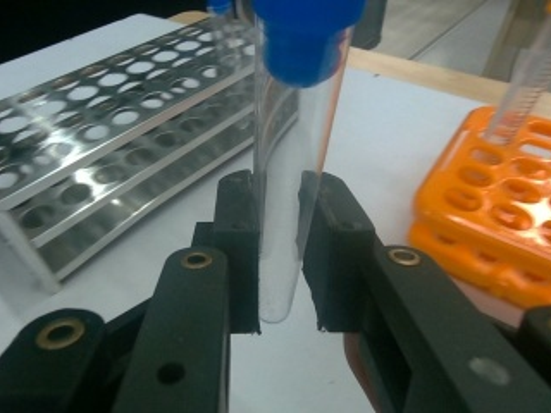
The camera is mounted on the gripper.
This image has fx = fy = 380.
Report the depth value at the spot at pixel column 374, row 80.
(A) 77 centimeters (B) 40 centimeters
Answer: B
For this image, determine the depth of the spot at pixel column 484, row 116.
(A) 26 centimeters (B) 40 centimeters (C) 101 centimeters (D) 64 centimeters
Answer: A
Tell me the distance between the camera and the spot at pixel column 9, row 288.
(A) 12 centimeters (B) 22 centimeters
Answer: B
depth from camera for the spot at pixel column 112, row 33
(A) 76 centimeters (B) 52 centimeters
Answer: B
Can you see whether the spot at pixel column 377, row 73 or the spot at pixel column 111, row 240 is farther from the camera?
(A) the spot at pixel column 377, row 73 (B) the spot at pixel column 111, row 240
Answer: A
